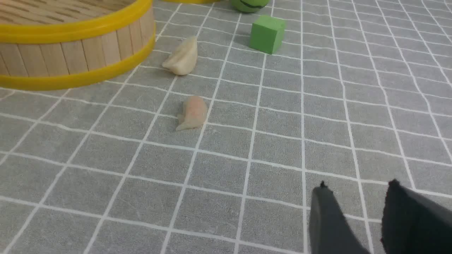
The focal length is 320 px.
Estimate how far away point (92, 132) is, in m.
0.292
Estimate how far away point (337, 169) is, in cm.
28.8
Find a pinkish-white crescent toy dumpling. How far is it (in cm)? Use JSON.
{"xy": [192, 118], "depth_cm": 30.2}
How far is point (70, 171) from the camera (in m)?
0.258
